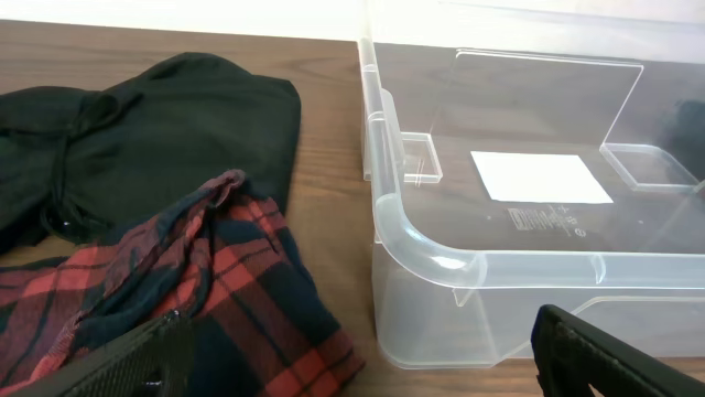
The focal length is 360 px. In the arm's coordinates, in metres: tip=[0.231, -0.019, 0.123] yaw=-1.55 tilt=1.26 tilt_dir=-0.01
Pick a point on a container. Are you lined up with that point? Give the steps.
Container: at (442, 259)
Where the gripper would land, going straight down: below the picture
Gap right in the picture ≈ 0.031 m
Gap up in the picture ≈ 0.028 m
Picture right, in the arm's axes = (cos(yaw), sin(yaw)) = (cos(-1.55), sin(-1.55)) = (0.021, -1.000)
Picture up, in the arm's axes = (-sin(yaw), cos(yaw)) = (1.000, 0.021)
Move = gap right * picture right + gap up * picture up = 0.031 * (0.021, -1.000) + 0.028 * (1.000, 0.021) = (0.029, -0.030) m
New position = tip + move = (0.231, -0.019) + (0.029, -0.030) = (0.260, -0.049) m
Distance to move = sqrt(0.029^2 + (-0.030)^2) = 0.042 m
Lined up (within 0.02 m)? 0.042 >= 0.02, so no
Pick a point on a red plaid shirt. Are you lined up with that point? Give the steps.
Red plaid shirt: at (220, 298)
Where the gripper would land, going straight down: below the picture
Gap right in the picture ≈ -0.061 m
Gap up in the picture ≈ 0.051 m
Picture right, in the arm's axes = (cos(yaw), sin(yaw)) = (cos(-1.55), sin(-1.55)) = (0.021, -1.000)
Picture up, in the arm's axes = (-sin(yaw), cos(yaw)) = (1.000, 0.021)
Move = gap right * picture right + gap up * picture up = -0.061 * (0.021, -1.000) + 0.051 * (1.000, 0.021) = (0.050, 0.062) m
New position = tip + move = (0.231, -0.019) + (0.050, 0.062) = (0.281, 0.043) m
Distance to move = sqrt(0.050^2 + 0.062^2) = 0.080 m
Lined up (within 0.02 m)? 0.080 >= 0.02, so no
